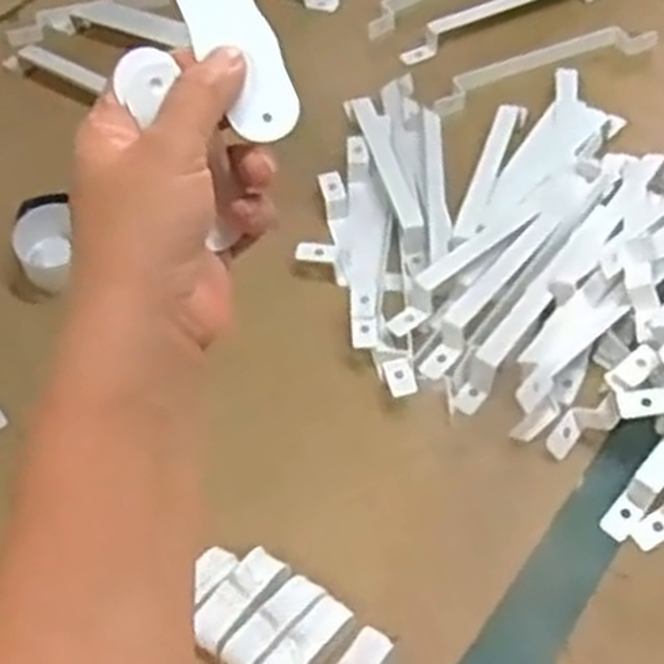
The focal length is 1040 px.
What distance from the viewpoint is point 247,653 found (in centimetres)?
68.2

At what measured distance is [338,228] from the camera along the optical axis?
38.44 inches

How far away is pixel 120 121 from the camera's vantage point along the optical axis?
14.93 inches

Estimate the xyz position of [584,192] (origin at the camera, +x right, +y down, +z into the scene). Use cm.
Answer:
(22.7, -12.6, 92.5)

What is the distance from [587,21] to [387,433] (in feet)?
2.12

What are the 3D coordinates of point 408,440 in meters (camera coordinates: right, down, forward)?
(0.060, 0.085, 0.823)

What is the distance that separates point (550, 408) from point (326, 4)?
0.64m

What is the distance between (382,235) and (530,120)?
23.9 centimetres

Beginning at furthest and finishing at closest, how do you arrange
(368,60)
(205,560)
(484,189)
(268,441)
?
(368,60)
(484,189)
(268,441)
(205,560)

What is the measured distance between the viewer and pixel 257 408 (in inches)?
33.14

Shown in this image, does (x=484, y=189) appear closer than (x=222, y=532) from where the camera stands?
No

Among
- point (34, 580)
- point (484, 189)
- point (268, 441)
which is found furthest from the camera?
point (484, 189)

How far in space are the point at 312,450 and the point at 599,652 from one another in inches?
10.23

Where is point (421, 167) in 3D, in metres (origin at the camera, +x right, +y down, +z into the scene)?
(0.084, -0.155, 0.972)

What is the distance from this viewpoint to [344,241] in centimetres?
96.3

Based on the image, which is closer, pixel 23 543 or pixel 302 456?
pixel 23 543

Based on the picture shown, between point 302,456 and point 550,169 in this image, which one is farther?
point 550,169

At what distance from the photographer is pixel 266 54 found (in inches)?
15.36

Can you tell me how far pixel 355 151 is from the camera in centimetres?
101.6

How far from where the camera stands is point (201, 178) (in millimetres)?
359

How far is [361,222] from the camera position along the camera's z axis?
3.176ft

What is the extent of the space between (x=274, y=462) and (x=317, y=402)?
0.07m

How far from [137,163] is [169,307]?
0.163 feet
